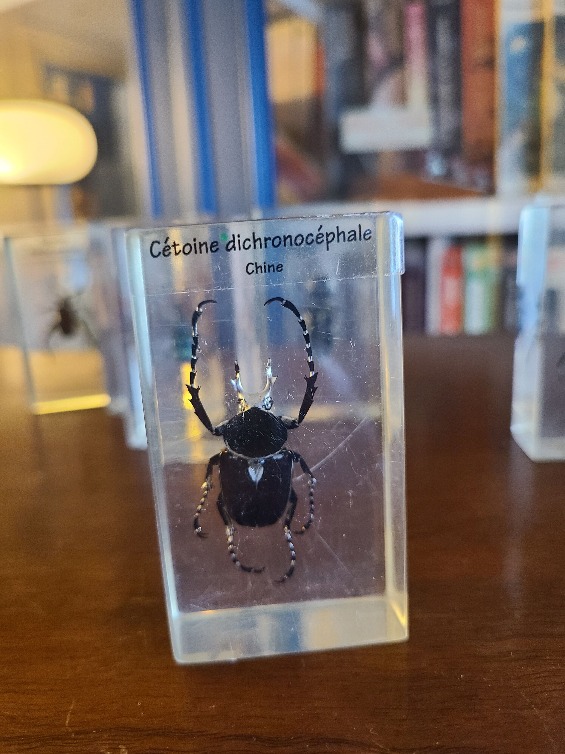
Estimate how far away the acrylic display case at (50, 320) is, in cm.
24.5
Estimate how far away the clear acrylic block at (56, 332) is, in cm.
24.5
